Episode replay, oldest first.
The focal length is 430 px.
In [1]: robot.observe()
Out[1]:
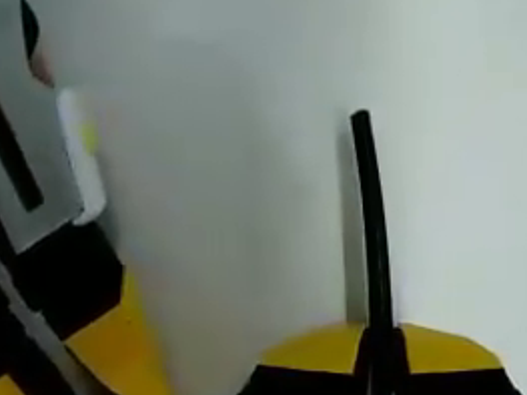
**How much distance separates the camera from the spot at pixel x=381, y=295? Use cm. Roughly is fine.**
12 centimeters

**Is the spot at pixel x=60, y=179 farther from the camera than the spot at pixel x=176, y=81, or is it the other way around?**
The spot at pixel x=176, y=81

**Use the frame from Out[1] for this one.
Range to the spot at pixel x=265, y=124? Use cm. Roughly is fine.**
15 centimeters

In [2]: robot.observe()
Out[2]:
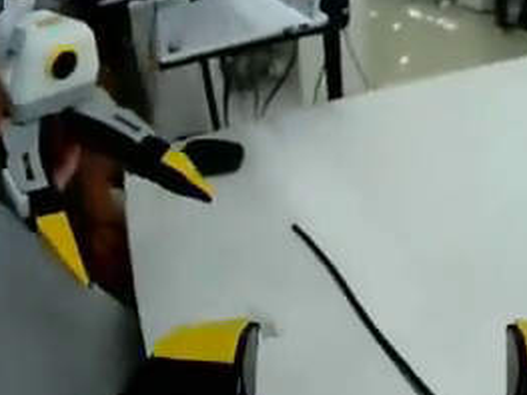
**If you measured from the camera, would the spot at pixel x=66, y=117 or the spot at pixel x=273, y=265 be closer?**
The spot at pixel x=66, y=117

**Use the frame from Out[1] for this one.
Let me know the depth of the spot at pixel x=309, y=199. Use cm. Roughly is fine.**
14 centimeters

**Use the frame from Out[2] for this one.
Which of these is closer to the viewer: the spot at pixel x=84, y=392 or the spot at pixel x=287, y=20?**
The spot at pixel x=84, y=392

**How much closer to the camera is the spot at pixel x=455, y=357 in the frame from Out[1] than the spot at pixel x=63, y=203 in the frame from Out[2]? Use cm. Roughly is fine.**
19 centimeters

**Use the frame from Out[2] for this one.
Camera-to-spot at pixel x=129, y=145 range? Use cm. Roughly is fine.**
29 centimeters

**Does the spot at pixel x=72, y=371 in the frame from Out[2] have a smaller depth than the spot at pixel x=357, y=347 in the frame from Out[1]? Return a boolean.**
False

